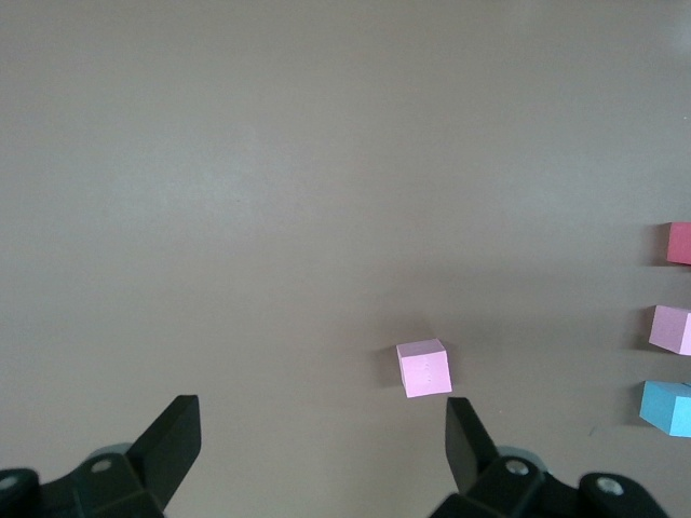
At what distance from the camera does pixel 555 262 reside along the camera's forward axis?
0.63 metres

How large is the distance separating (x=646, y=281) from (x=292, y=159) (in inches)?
22.34

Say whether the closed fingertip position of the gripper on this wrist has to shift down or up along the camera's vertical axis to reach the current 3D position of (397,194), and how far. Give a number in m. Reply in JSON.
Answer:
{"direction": "up", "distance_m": 0.163}

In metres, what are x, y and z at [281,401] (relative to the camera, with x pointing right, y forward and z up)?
(-0.103, 0.637, -0.211)

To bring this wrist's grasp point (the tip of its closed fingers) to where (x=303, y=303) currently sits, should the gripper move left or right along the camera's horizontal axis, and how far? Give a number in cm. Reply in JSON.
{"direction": "left", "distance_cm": 5.7}

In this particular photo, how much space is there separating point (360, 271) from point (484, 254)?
187 millimetres

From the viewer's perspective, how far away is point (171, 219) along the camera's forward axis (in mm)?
610

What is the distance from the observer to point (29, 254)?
0.61 m

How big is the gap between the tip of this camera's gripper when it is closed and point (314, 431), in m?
0.52

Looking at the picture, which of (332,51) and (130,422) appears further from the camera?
(130,422)

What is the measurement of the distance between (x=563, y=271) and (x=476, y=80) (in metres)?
0.31

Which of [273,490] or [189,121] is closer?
[189,121]

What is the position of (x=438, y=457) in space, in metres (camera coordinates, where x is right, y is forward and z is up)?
(0.141, 0.651, -0.302)

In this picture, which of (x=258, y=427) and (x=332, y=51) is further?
(x=258, y=427)

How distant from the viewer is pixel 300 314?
626 mm

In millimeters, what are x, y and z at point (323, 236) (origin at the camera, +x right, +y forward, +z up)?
(-38, 617, 39)

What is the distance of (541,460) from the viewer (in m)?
0.66

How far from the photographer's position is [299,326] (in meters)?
0.63

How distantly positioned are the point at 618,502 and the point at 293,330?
558mm

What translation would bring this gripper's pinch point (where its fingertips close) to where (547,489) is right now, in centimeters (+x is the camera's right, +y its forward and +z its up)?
(5.9, -6.3, 0.7)

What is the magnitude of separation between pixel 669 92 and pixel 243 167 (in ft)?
2.08

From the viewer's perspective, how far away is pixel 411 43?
596 millimetres

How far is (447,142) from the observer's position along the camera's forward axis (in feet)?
2.00

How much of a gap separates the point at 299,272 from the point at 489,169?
1.044 ft

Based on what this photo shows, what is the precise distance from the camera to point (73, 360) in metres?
0.62
